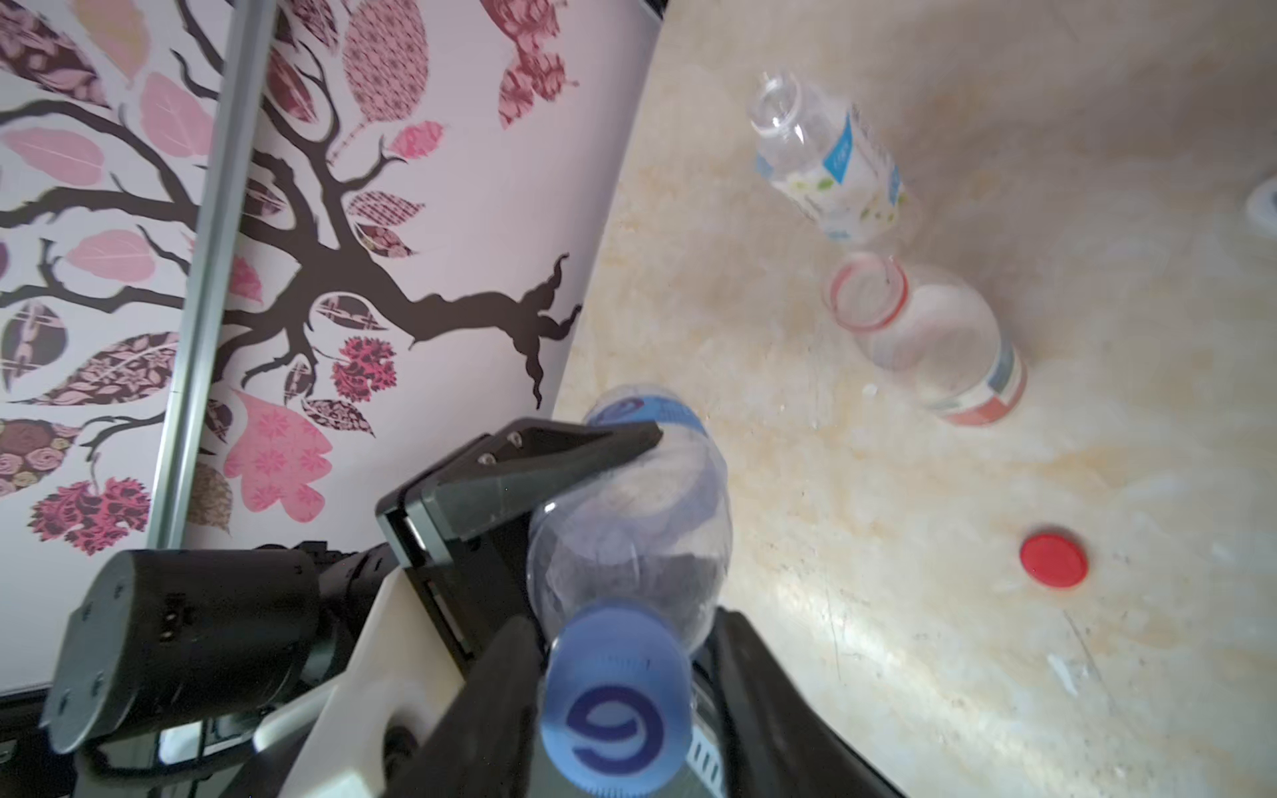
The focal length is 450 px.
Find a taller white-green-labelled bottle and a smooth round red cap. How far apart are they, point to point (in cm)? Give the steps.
Taller white-green-labelled bottle: at (829, 174), depth ≈ 27.5 cm
Smooth round red cap: at (1052, 560), depth ≈ 28.7 cm
Difference across the image ≈ 27.1 cm
Depth difference = 28.7 - 27.5 = 1.2 cm
Straight-line distance = √(difference across the image² + depth difference²) = √(27.1² + 1.2²) = 27.1 cm
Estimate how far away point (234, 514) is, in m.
0.549
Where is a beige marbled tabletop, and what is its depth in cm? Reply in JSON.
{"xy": [899, 656], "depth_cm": 34.2}
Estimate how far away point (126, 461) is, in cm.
46.9
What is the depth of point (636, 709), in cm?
8.5
